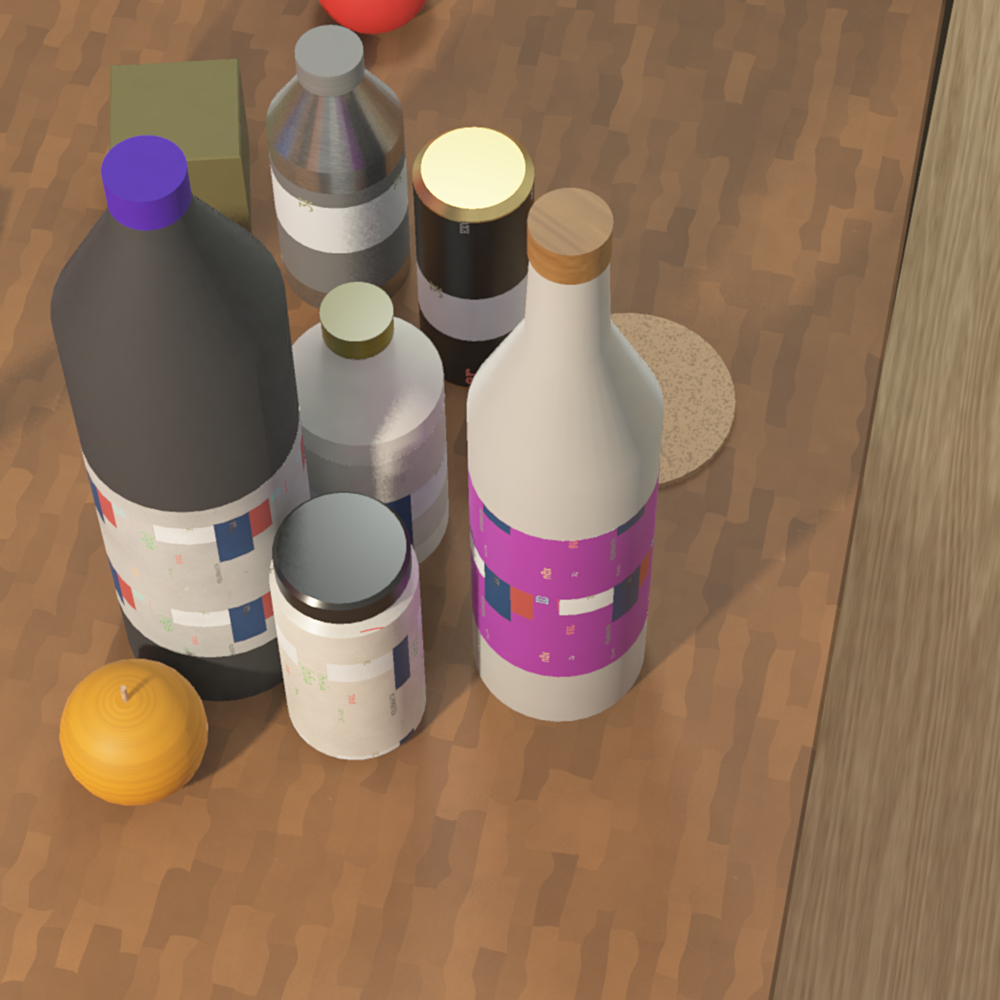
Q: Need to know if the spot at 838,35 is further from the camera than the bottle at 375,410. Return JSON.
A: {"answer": true}
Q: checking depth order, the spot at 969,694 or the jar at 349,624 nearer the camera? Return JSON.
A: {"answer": "jar at 349,624"}
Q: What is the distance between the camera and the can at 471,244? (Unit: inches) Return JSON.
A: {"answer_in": 46.5}
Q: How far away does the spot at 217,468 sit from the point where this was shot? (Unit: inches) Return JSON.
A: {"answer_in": 40.9}
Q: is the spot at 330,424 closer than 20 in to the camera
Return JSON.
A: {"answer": false}
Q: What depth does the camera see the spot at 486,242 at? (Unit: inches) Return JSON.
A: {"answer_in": 46.5}
